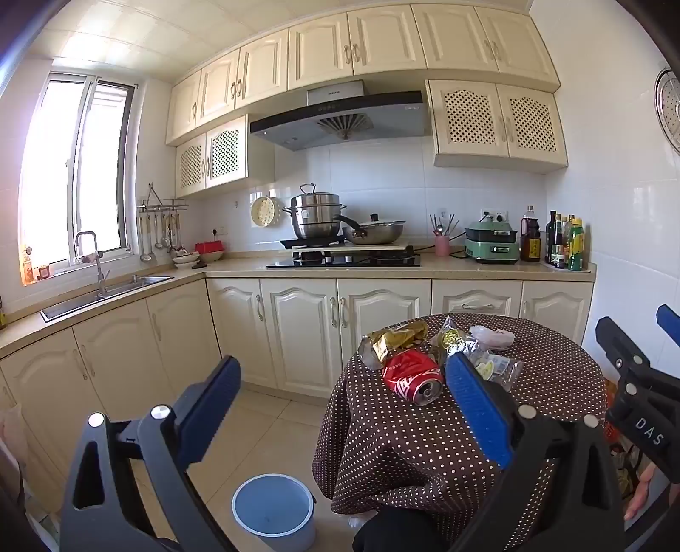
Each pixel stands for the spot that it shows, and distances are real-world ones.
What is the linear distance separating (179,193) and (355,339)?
66.17 inches

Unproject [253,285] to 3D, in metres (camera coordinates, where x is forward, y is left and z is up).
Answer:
(1.287, 0.454, -0.009)

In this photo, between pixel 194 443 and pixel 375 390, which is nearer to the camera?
pixel 194 443

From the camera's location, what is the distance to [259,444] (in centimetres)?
106.6

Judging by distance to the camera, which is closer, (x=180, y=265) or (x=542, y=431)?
(x=542, y=431)

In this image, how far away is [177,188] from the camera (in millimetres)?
1644

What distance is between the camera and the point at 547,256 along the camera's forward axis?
1.02 m

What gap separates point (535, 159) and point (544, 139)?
148mm

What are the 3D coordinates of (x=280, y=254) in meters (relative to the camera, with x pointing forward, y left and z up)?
(1.788, 0.433, 0.207)

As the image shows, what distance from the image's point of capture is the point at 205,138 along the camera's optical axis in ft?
4.84

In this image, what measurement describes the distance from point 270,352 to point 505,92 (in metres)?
1.92

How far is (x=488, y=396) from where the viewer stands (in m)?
0.08

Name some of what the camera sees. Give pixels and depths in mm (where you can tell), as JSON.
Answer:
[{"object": "blue bin", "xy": [274, 512]}, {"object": "crumpled white bag", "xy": [493, 336], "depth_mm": 487}, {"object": "sink", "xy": [110, 291]}, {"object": "tiled floor", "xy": [264, 421], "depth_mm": 1247}, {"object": "crushed red cola can", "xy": [411, 377], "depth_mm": 377}, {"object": "gold snack wrapper", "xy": [395, 338], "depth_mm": 448}]

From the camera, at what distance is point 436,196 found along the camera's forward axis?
1.43 m

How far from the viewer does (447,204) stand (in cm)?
142.2

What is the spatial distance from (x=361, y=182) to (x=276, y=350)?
111.7cm

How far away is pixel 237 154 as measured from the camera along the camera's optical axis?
4.681 ft

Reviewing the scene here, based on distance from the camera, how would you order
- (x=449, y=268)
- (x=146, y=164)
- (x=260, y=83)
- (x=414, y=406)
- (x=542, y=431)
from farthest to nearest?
(x=146, y=164) > (x=260, y=83) > (x=449, y=268) > (x=414, y=406) > (x=542, y=431)
